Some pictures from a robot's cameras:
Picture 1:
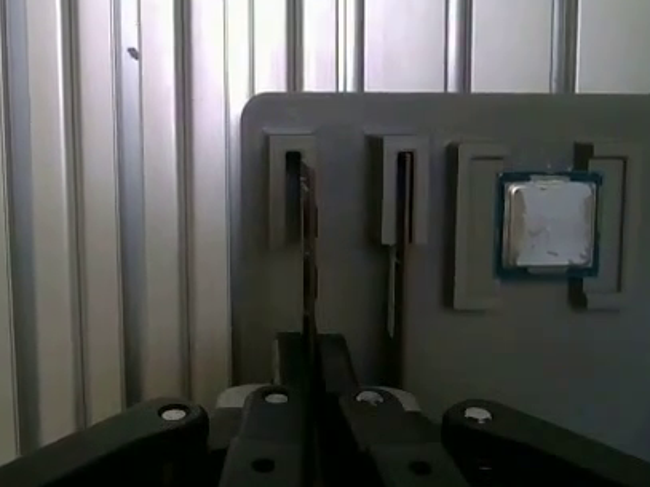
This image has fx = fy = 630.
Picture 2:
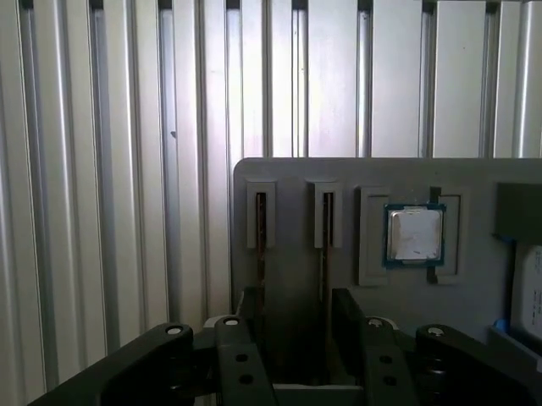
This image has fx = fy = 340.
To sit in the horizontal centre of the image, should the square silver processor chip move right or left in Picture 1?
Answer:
left
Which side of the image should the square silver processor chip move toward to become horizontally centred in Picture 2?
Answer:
left
